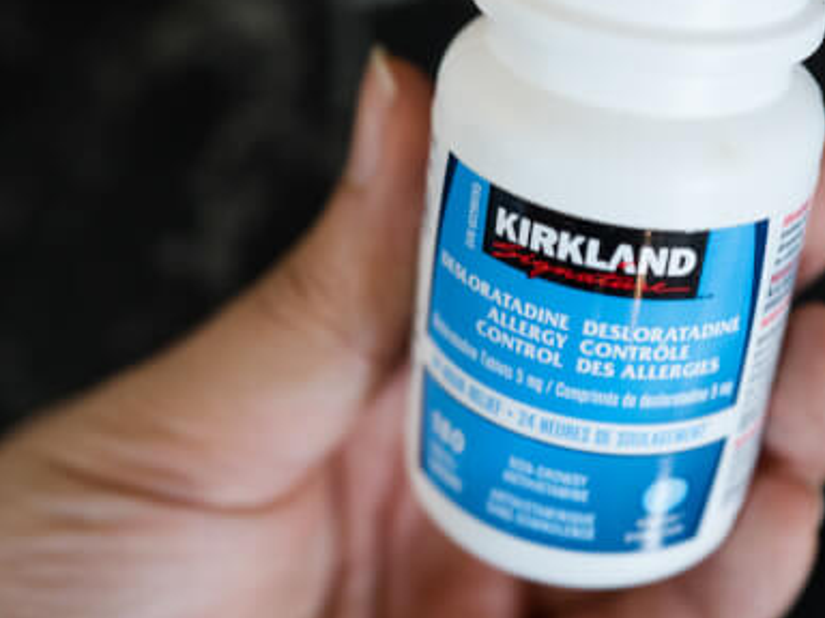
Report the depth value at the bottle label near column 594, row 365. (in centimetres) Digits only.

24.5

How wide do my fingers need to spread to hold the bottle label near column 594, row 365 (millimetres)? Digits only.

42

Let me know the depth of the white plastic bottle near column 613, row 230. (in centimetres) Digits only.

23.8

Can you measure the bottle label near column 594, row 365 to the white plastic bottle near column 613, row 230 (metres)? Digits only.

0.018

